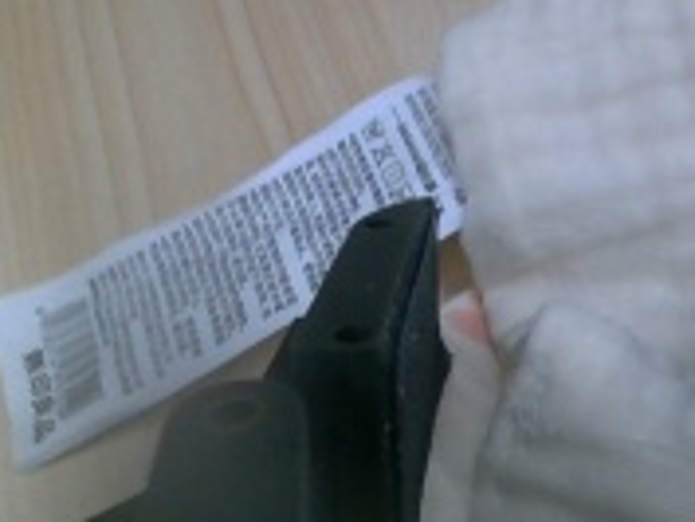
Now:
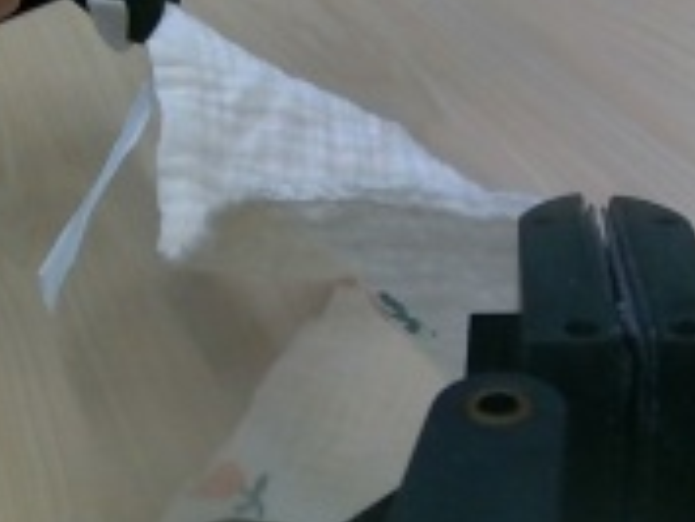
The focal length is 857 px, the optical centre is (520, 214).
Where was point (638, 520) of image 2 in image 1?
on the gripper
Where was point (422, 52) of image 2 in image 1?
out of view
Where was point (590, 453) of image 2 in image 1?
on the gripper
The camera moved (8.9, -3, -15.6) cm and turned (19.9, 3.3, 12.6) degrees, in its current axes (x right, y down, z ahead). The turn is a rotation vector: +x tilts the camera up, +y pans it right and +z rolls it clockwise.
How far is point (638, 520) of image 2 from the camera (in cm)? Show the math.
In image 1: it moves with the camera, so can't triangulate
Depth by eye ≈ 8.0 cm
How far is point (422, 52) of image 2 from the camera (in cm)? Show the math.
In image 1: out of view, so can't triangulate
Depth by eye ≈ 43.8 cm
